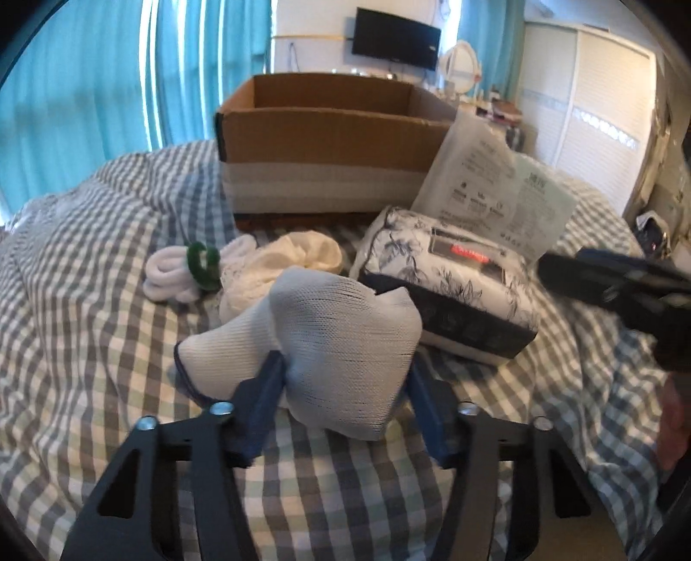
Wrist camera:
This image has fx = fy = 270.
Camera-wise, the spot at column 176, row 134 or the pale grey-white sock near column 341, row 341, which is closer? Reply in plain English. Of the two, the spot at column 176, row 134 and the pale grey-white sock near column 341, row 341, the one nearest the camera is the pale grey-white sock near column 341, row 341.
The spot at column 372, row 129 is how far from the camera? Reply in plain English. The spot at column 372, row 129 has a depth from the camera of 15.7 cm.
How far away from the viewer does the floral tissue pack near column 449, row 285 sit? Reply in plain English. The floral tissue pack near column 449, row 285 has a depth from the camera of 12.6 cm.
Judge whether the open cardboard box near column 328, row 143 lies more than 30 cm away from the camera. no
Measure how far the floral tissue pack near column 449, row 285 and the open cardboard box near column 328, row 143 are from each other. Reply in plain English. A straight line from the floral tissue pack near column 449, row 285 to the open cardboard box near column 328, row 143 would be 12.2 cm long.
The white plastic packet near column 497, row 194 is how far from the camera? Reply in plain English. The white plastic packet near column 497, row 194 sits 17.6 cm from the camera.
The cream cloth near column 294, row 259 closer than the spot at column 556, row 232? yes
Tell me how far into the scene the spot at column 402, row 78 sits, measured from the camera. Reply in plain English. Relative to the camera, the spot at column 402, row 78 sits at a depth of 153.5 cm.
